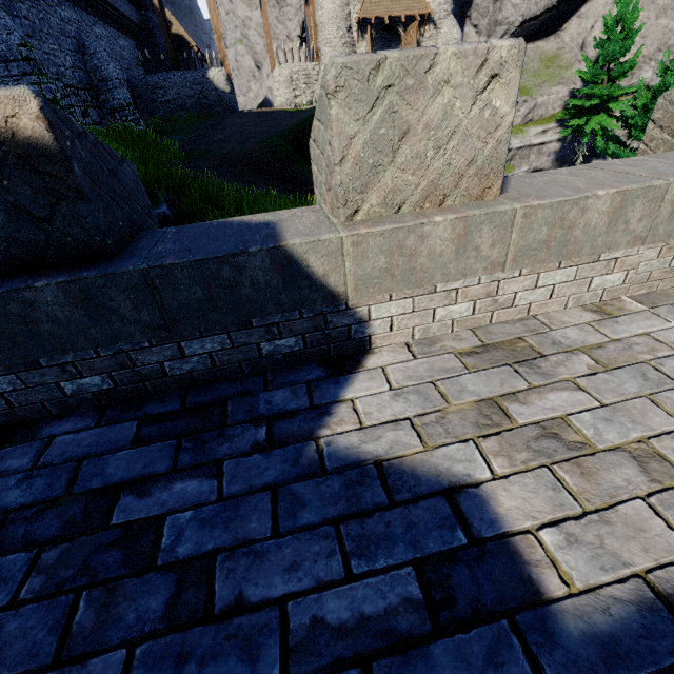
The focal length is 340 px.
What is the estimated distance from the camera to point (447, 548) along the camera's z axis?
164 cm

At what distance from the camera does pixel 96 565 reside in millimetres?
1733

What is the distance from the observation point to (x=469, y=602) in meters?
1.47

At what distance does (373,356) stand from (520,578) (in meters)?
1.74

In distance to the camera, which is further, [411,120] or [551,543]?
[411,120]

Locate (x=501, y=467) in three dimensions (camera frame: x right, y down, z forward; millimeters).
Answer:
(960, 758, 1963)

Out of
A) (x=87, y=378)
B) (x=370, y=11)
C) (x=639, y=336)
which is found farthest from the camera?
(x=370, y=11)

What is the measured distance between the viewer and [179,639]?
4.74 feet

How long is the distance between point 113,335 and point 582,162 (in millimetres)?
42553

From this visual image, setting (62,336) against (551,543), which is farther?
(62,336)

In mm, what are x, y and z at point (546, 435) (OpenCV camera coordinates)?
(1315, 619, 2119)

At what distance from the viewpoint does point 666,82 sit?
36.0 feet

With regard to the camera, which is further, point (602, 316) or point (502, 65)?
point (602, 316)

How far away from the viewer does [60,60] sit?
55.9 ft

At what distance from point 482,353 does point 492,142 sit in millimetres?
1607

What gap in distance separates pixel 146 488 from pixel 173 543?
1.50 ft

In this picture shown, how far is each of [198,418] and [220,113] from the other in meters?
32.4

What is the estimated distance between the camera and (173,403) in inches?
104

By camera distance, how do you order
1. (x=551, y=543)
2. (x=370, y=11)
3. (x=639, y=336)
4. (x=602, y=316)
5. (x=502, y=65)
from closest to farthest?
1. (x=551, y=543)
2. (x=502, y=65)
3. (x=639, y=336)
4. (x=602, y=316)
5. (x=370, y=11)

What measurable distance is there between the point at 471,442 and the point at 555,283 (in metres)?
1.84

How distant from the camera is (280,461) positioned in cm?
211

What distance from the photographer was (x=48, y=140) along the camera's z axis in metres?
1.96

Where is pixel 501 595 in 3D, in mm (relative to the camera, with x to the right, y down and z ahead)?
(723, 1134, 1478)
